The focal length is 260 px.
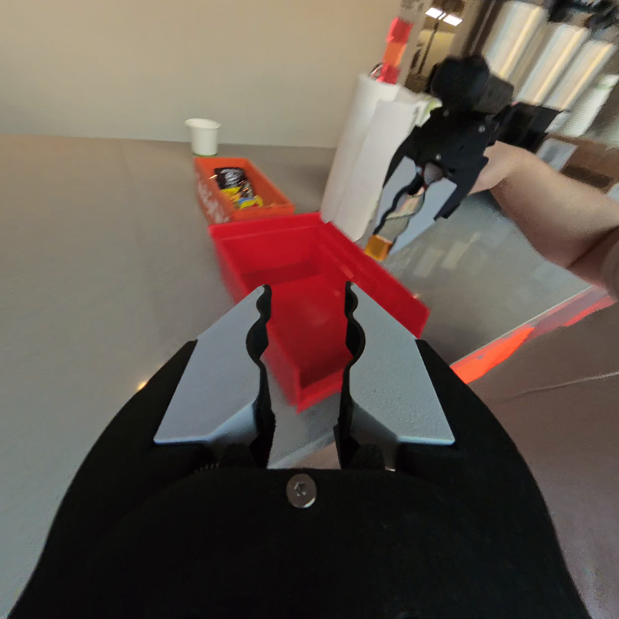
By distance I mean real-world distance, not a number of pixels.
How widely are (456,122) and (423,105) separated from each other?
0.407 m

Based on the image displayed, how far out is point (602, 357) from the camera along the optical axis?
9.31 inches

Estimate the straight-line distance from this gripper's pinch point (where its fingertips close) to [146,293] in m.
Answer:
0.371

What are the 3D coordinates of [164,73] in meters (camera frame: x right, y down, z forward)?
(-0.977, -1.590, 1.751)

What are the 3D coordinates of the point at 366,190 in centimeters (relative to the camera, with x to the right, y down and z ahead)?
(11.8, -24.7, 53.7)

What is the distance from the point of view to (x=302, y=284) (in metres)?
0.497

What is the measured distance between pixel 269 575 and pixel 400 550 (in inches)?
0.84

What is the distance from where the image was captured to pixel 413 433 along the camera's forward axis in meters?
0.064

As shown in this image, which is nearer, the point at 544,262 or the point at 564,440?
the point at 564,440

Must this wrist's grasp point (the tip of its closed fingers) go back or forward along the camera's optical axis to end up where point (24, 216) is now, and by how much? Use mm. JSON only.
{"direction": "forward", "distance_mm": 342}

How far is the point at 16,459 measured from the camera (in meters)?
0.248

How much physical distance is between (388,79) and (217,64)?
2.084 meters

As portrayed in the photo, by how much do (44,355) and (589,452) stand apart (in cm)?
56.1

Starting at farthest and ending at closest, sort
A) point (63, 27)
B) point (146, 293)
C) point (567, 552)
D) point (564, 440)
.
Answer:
point (63, 27) > point (146, 293) > point (564, 440) > point (567, 552)

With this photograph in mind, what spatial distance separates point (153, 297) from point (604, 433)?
0.536 metres

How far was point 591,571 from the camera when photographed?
166 mm

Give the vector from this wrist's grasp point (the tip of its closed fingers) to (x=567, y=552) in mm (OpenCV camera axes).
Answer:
(176, 179, 24)

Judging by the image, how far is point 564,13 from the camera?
31.10 inches

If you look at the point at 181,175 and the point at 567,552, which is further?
the point at 181,175

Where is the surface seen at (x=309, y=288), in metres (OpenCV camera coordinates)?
(0.001, -0.039, 0.492)

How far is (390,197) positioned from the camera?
31.8 centimetres

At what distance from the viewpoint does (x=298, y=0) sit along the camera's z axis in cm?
182.0

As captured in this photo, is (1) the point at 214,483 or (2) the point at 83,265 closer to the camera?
(1) the point at 214,483

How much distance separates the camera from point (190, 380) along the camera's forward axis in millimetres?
78

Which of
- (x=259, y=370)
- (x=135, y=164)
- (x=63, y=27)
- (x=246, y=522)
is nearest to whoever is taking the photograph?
(x=246, y=522)

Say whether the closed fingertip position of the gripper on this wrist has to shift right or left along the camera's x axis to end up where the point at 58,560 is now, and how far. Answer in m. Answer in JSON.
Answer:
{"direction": "left", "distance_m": 0.043}

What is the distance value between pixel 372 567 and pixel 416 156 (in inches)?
13.92
